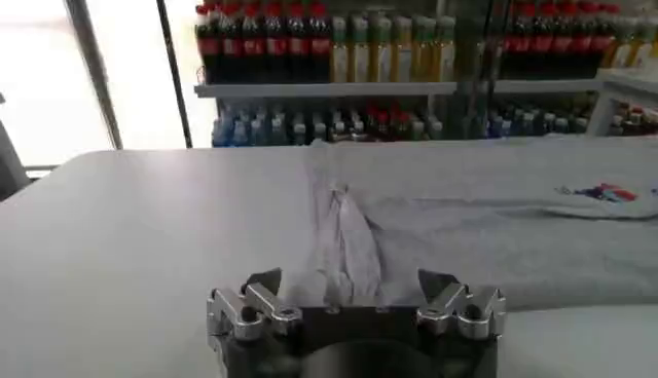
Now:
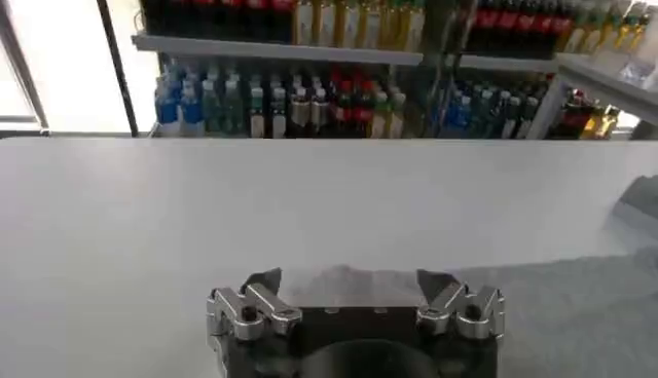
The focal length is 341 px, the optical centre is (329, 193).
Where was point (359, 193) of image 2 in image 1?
[366, 183]
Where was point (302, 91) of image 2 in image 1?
[341, 125]
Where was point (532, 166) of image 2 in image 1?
[546, 161]
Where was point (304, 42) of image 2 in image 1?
[342, 80]
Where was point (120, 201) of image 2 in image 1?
[166, 190]
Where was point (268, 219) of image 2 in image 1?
[282, 201]
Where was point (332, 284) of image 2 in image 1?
[329, 245]
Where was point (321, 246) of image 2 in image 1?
[324, 219]
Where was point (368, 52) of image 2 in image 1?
[402, 85]
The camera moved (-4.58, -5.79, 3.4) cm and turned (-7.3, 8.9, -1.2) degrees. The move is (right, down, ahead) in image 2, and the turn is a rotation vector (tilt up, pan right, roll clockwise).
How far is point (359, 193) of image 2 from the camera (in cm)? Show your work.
Match in image 1: (366, 183)
Lens distortion: small
Corrected for the turn = (366, 183) rotated by (7.3, -8.9, 1.2) degrees = (314, 139)
Shift in y = 139 - 193 = -54 px
Pixels from centre = 139 - 193 = -54 px
Depth = (focal length · move down - pixels from centre · move ahead) / shift = (341 · (-5.79) - (-54) · 3.4) / (-54) = (-1974.39 - (-183.6)) / (-54) = -1790.79 / (-54) = 33.2 cm
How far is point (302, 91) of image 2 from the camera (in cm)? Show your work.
Match in image 1: (341, 125)
Lens distortion: small
Corrected for the turn = (341, 125) rotated by (7.3, -8.9, 1.2) degrees = (289, 77)
Shift in y = 77 - 91 = -14 px
Pixels from centre = 77 - 193 = -116 px
Depth = (focal length · move down - pixels from centre · move ahead) / shift = (341 · (-5.79) - (-116) · 3.4) / (-14) = (-1974.39 - (-394.4)) / (-14) = -1579.99 / (-14) = 112.9 cm
